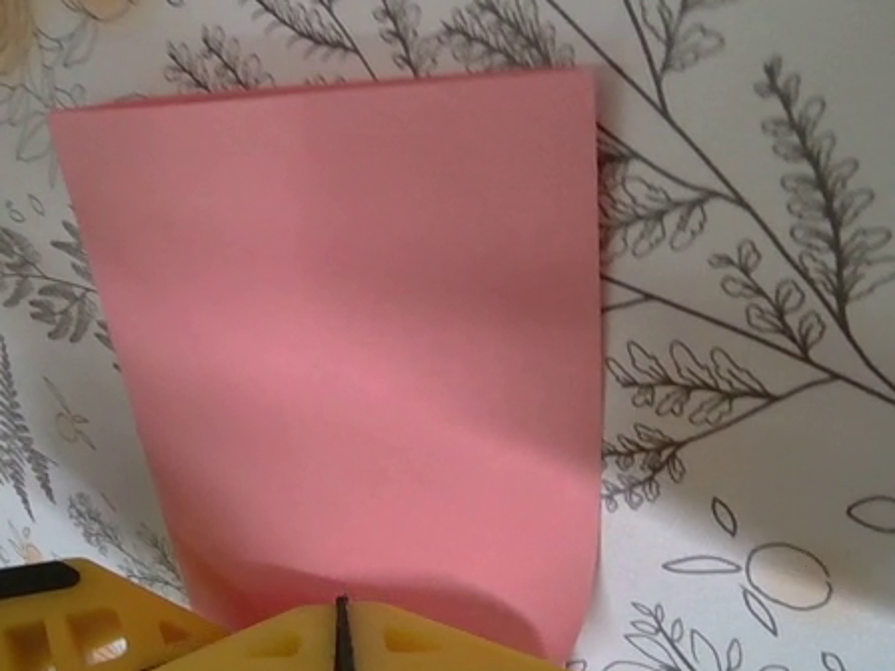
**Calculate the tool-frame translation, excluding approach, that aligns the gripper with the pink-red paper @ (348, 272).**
right: 1 mm, up: 32 mm

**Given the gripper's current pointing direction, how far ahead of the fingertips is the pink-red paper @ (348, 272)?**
about 39 mm

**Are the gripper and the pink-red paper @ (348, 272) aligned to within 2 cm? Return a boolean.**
false

